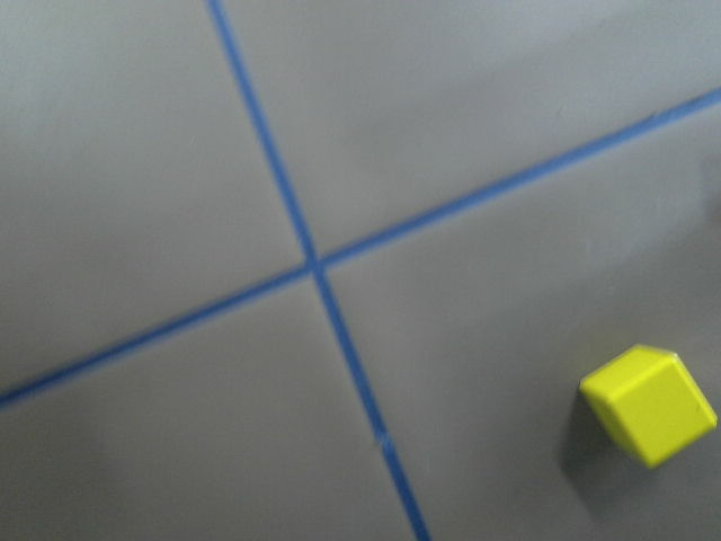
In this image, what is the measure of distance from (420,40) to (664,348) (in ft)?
0.92

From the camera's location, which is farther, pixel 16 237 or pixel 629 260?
pixel 16 237

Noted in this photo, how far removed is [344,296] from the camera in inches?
15.02

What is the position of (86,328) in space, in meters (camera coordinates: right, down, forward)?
(-0.206, 0.041, 0.392)

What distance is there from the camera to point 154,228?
391mm

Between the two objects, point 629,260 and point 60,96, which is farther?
point 60,96

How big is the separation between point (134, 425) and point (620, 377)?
33.9cm

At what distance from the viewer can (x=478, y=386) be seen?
0.37 metres

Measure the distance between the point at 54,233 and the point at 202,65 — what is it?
0.17 meters

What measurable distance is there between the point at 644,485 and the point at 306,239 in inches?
11.54

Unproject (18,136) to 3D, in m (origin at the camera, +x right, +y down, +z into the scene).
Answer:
(-0.263, -0.105, 0.401)

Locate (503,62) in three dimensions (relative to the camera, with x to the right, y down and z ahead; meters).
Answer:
(0.103, -0.154, 0.381)

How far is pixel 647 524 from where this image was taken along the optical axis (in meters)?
0.36

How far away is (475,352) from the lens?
1.226 ft

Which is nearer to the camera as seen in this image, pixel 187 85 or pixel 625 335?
pixel 625 335

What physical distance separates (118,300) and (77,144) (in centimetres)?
12.3

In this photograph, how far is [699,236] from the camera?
1.208 ft

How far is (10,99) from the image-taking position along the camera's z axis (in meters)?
0.40

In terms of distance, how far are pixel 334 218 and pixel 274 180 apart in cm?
5.2

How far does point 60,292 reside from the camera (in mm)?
394

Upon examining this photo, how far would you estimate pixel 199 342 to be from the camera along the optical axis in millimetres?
386
